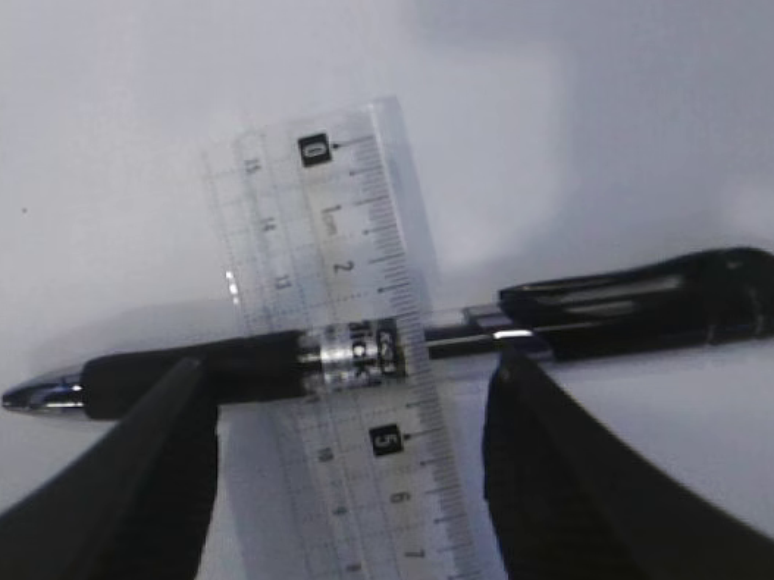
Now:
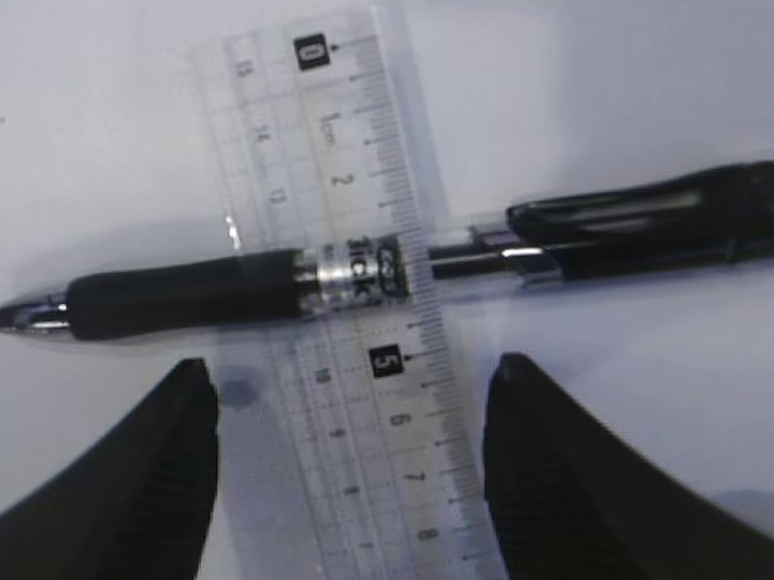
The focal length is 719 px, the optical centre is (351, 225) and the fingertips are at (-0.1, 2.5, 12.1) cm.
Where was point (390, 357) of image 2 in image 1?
[390, 436]
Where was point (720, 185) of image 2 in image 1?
[699, 270]
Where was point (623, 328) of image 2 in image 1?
[613, 405]
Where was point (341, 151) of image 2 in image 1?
[342, 240]
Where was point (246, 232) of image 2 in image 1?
[252, 316]
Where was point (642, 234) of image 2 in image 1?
[627, 316]
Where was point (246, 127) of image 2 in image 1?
[253, 218]
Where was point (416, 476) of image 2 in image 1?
[415, 553]
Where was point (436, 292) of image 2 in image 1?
[433, 372]
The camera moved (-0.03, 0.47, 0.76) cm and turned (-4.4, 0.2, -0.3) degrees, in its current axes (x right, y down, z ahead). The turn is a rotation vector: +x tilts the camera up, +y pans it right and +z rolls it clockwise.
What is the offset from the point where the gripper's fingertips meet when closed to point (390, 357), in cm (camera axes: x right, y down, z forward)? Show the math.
Match in image 1: (390, 436)
Lens distortion: small
With the camera's turn undone = (390, 436) rotated by (4.4, -0.2, 0.3) degrees = (386, 377)
Shift in y = 377 − 357 = 20 px
Pixels from centre = 377 − 225 = 152 px
Depth = (focal length × move down − pixels from centre × move ahead) ÷ shift = (719 × 0.47 − 152 × 0.76) ÷ 20 = (337.93 − 115.52) ÷ 20 = 222.41 ÷ 20 = 11.1 cm
Right of the camera = (x − centre x) × depth ÷ focal length = (390 − 351) × 11.1 ÷ 719 = 0.6 cm
Down from the camera = (y − centre y) × depth ÷ focal length = (357 − 225) × 11.1 ÷ 719 = 2.0 cm
From the fingertips = (right, down, depth) − fingertips = (0.6, 2.0, 11.1) − (-0.1, 2.5, 12.1) = (0.7, -0.5, -1.0) cm
If I closed now, would that point be between the fingertips? yes
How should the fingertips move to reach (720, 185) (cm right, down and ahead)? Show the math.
Match in image 1: (699, 270)
Lens distortion: small
With the camera's turn undone = (699, 270) rotated by (4.4, -0.2, 0.3) degrees = (695, 217)
Shift in y = 217 − 185 = 32 px
Pixels from centre = 217 − 225 = -8 px
Depth = (focal length × move down − pixels from centre × move ahead) ÷ shift = (719 × 0.47 − (-8) × 0.76) ÷ 32 = (337.93 − (-6.08)) ÷ 32 = 344.01 ÷ 32 = 10.8 cm
Right of the camera = (x − centre x) × depth ÷ focal length = (720 − 351) × 10.8 ÷ 719 = 5.5 cm
Down from the camera = (y − centre y) × depth ÷ focal length = (185 − 225) × 10.8 ÷ 719 = -0.6 cm
From the fingertips = (right, down, depth) − fingertips = (5.5, -0.6, 10.8) − (-0.1, 2.5, 12.1) = (5.6, -3.1, -1.3) cm
If I closed now, would that point be between the fingertips? no
